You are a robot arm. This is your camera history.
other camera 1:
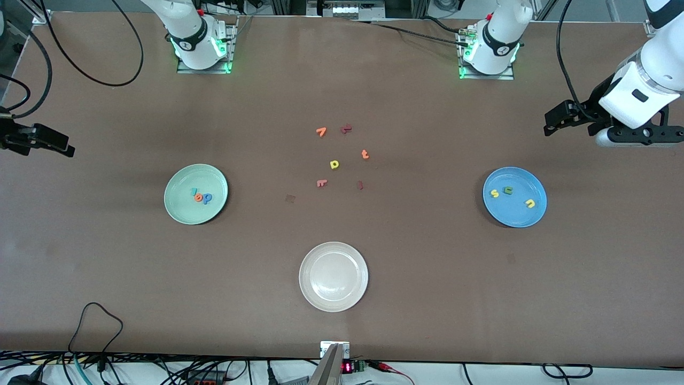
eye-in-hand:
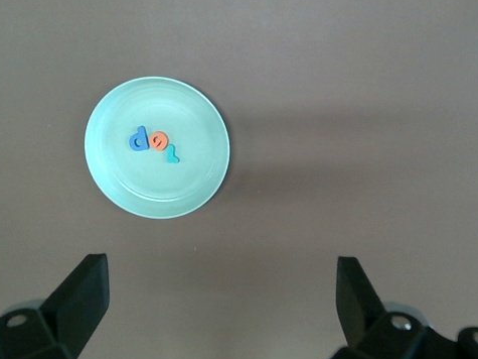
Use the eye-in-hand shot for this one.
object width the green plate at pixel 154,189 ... 20.0 cm
